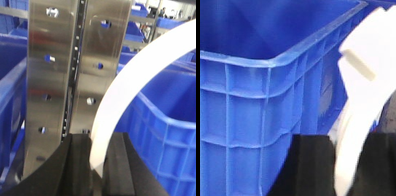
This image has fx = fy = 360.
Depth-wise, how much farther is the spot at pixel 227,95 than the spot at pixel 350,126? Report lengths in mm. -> 209 mm.
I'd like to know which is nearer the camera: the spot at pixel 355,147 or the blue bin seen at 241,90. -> The spot at pixel 355,147.
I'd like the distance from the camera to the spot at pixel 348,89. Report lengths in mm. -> 108 mm.
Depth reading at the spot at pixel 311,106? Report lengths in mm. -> 394 mm.
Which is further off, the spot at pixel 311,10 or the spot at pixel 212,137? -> The spot at pixel 311,10.
